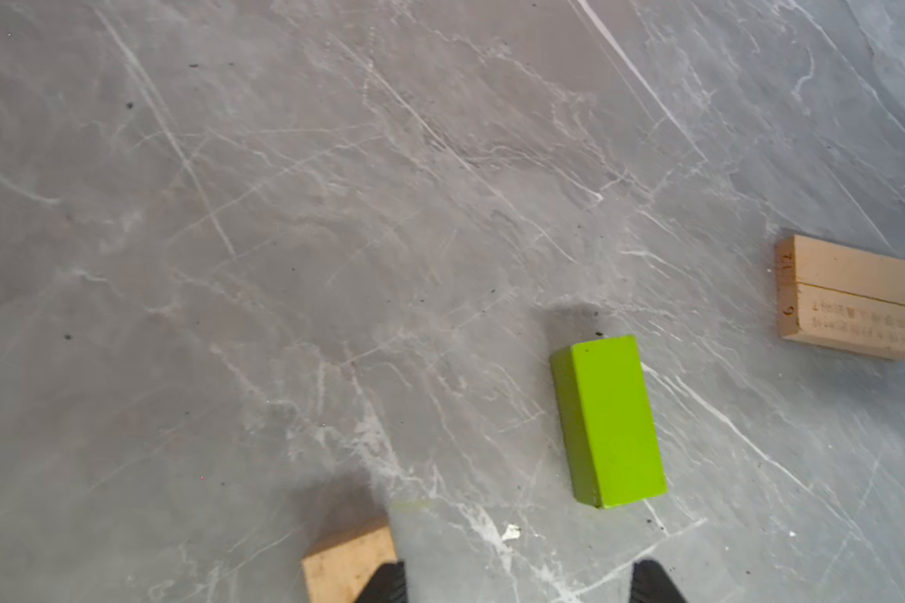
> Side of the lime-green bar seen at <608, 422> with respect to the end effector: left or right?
For the lime-green bar seen at <608, 422>, it's right.
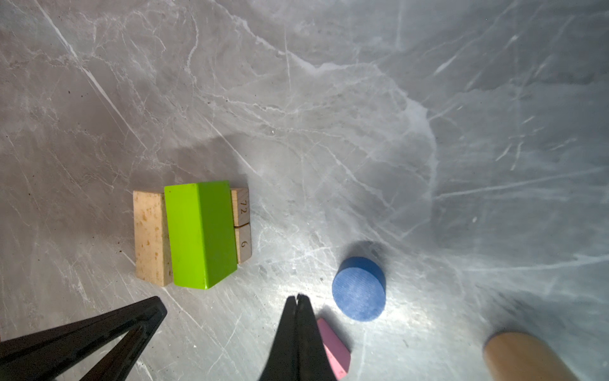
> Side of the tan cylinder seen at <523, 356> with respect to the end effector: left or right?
For the tan cylinder seen at <523, 356>, it's right.
